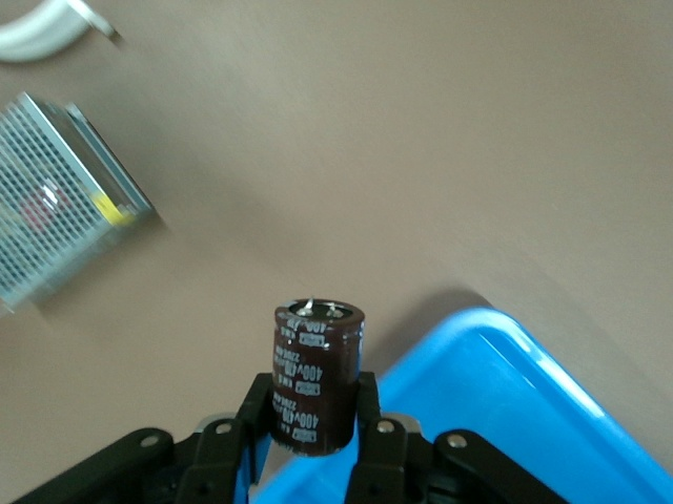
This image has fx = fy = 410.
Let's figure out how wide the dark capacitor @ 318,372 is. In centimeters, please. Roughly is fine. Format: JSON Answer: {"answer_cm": 3}
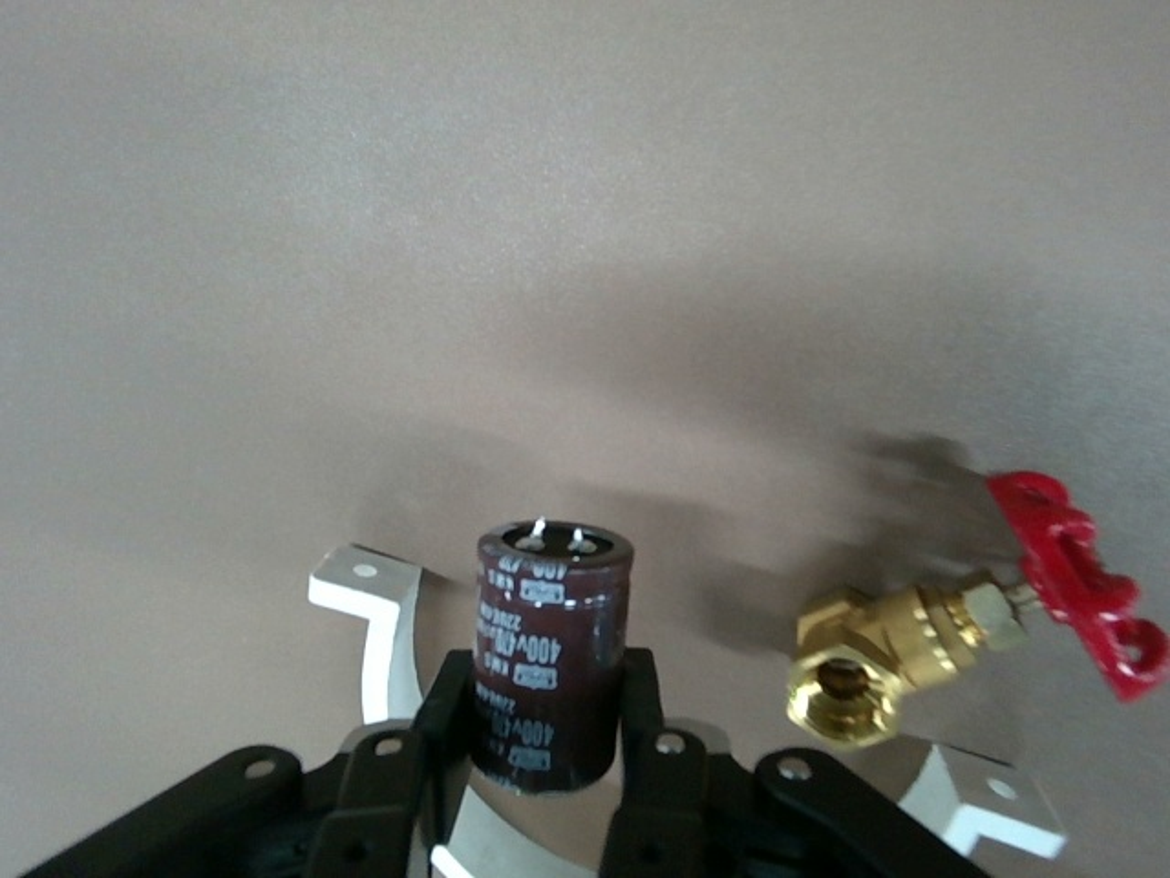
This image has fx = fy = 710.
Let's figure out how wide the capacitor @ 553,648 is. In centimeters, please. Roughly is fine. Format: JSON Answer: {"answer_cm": 3}
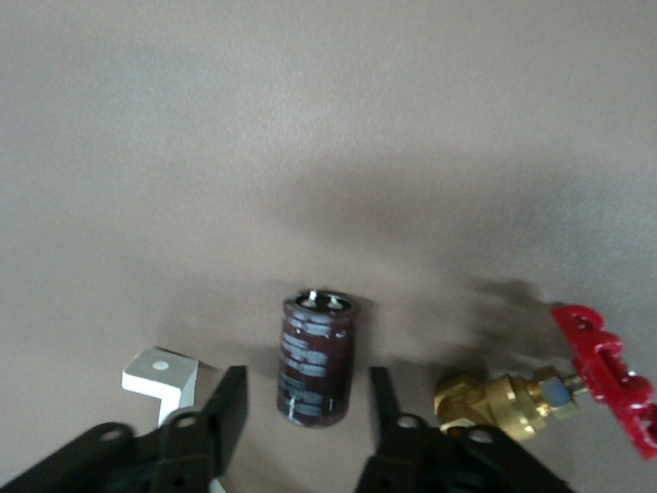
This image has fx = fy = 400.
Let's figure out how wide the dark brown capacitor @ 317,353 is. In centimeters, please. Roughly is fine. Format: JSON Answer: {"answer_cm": 3}
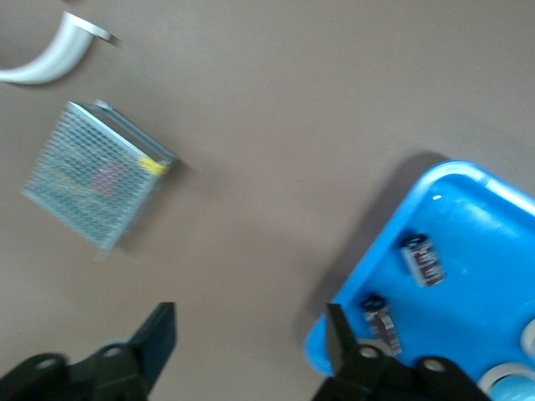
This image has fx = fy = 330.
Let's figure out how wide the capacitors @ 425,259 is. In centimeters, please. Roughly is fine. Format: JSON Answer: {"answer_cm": 3}
